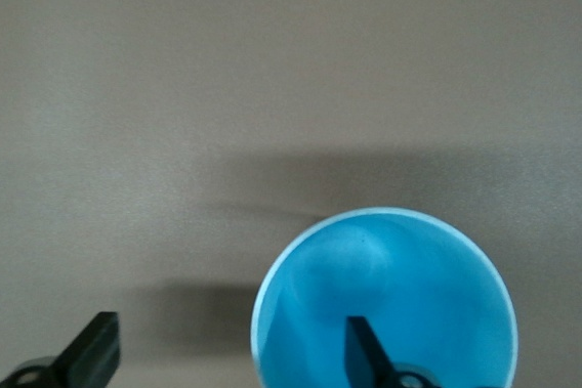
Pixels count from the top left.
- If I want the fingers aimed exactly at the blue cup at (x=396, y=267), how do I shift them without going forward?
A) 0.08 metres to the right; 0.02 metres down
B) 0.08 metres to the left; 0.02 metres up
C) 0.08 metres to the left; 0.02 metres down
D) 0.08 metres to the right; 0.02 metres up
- D) 0.08 metres to the right; 0.02 metres up
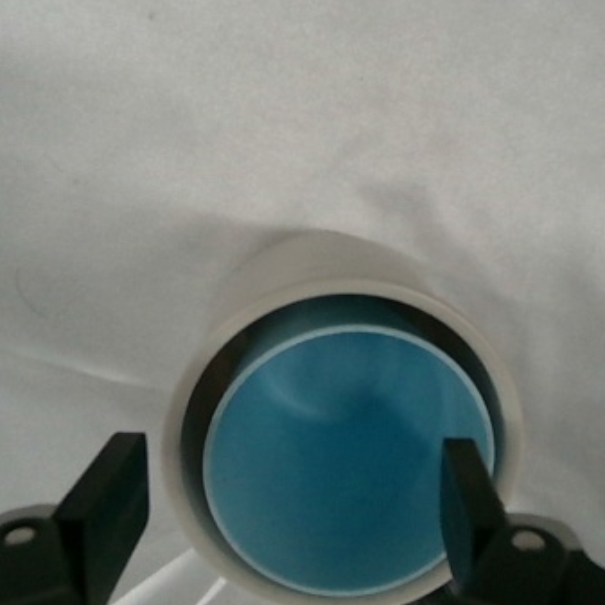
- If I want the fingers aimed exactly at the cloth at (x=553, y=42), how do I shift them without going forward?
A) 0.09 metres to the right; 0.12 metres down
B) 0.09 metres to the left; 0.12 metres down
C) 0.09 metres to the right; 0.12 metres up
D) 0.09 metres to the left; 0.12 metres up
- C) 0.09 metres to the right; 0.12 metres up
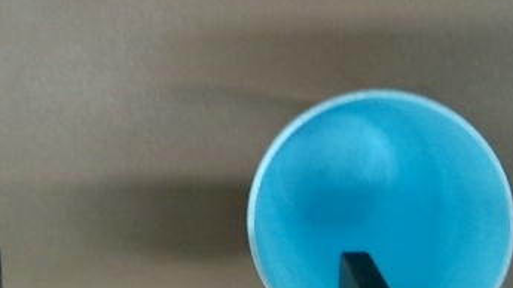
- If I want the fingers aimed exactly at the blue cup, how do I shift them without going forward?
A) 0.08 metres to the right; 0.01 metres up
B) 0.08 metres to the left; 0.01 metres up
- A) 0.08 metres to the right; 0.01 metres up
